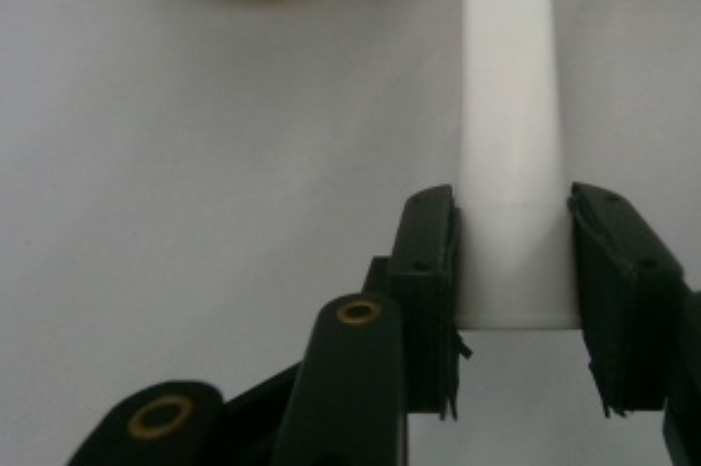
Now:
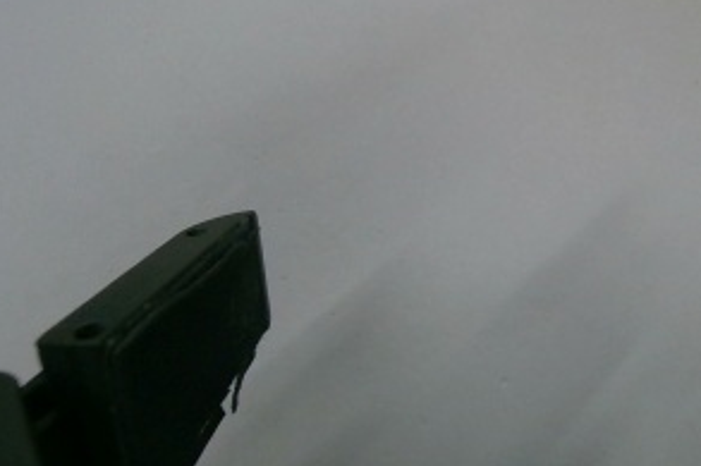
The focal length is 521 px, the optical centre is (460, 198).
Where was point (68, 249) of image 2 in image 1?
out of view
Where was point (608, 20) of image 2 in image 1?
[334, 212]
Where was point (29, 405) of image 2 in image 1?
on the gripper
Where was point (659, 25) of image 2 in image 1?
[387, 202]
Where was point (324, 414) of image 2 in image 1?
out of view
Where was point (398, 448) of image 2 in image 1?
out of view
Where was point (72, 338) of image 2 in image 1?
on the gripper
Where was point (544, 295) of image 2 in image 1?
out of view
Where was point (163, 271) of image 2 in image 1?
on the gripper
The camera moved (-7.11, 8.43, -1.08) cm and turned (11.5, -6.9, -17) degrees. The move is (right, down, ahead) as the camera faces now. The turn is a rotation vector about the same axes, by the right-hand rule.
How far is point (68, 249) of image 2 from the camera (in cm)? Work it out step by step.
Match in image 1: out of view, so can't triangulate
Depth: about 13.1 cm
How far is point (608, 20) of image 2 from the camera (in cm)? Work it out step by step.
Match in image 1: (334, 212)
Lens distortion: small
Without the rotation = (334, 212) rotated by (-11.5, 6.9, 17) degrees = (382, 287)
Disparity in y = 287 - 20 = 267 px
Pixels from centre = 287 - 198 = 89 px
Depth = (focal length * move down - pixels from centre * move ahead) / disparity = (521 * 8.43 - 89 * (-1.08)) / 267 = (4392.03 - (-96.12)) / 267 = 4488.15 / 267 = 16.8 cm
